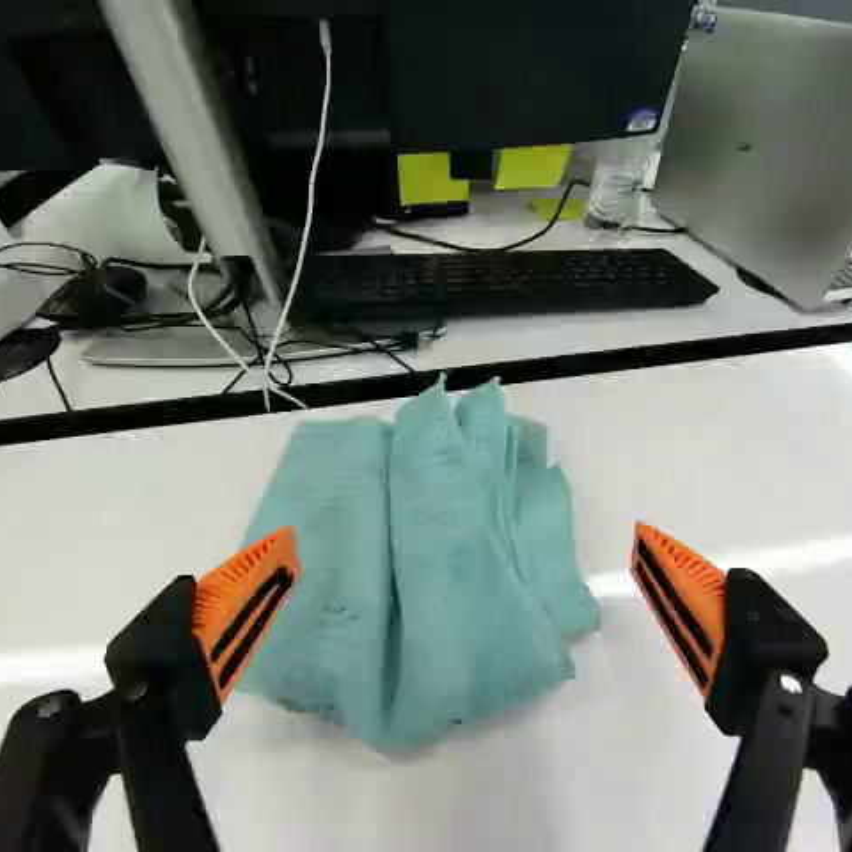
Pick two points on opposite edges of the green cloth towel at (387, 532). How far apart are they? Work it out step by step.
Real size ~ 19.7 cm
Opposite edges: (355, 419), (445, 731)
Size in pixels = sqrt((445 - 355)**2 + (731 - 419)**2) = 325 px
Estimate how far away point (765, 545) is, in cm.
27.1
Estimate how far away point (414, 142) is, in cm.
37.3
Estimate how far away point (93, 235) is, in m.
0.433
